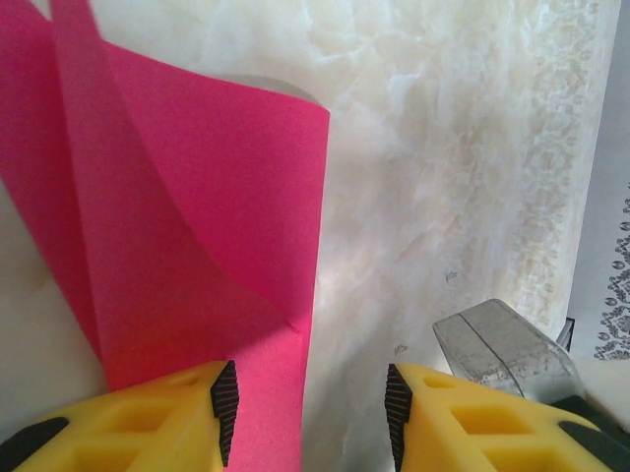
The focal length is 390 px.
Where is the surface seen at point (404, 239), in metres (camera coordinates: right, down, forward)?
(0.038, 0.000, 0.156)

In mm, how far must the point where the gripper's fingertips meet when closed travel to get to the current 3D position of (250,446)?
31

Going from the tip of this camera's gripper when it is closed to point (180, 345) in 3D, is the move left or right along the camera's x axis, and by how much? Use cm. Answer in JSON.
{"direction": "left", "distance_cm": 2.9}

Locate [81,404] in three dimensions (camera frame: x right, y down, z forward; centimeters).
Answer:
(-4.1, 3.0, 6.8)

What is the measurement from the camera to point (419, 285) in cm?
17.4

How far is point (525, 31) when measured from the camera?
222 mm

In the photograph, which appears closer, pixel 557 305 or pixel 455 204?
pixel 455 204

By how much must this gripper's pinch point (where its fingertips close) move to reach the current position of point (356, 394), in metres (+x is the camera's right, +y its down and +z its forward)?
(0.018, 0.026, 0.056)

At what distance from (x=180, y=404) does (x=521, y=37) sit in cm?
25.3

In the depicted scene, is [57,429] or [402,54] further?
[402,54]

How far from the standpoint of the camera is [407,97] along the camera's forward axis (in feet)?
0.46

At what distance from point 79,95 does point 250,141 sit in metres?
0.04

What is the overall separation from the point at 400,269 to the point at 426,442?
0.311ft

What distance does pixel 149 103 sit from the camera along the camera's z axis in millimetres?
71

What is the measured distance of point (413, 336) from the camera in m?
0.18

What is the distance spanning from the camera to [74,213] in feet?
0.22

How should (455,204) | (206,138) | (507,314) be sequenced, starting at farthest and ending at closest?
(455,204)
(507,314)
(206,138)

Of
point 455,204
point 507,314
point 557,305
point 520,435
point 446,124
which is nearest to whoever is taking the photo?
point 520,435

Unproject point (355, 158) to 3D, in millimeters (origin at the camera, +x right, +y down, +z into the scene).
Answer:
(15, -26, 123)

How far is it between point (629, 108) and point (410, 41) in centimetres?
56.1

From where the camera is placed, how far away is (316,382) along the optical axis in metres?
0.13

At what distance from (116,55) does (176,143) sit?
0.059 feet

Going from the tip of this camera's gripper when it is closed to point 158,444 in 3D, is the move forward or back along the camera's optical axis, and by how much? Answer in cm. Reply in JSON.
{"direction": "back", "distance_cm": 3.7}

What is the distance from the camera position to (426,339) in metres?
0.19

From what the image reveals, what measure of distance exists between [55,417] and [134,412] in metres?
0.01

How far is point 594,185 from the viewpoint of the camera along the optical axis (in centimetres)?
55.9

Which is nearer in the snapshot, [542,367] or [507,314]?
[542,367]
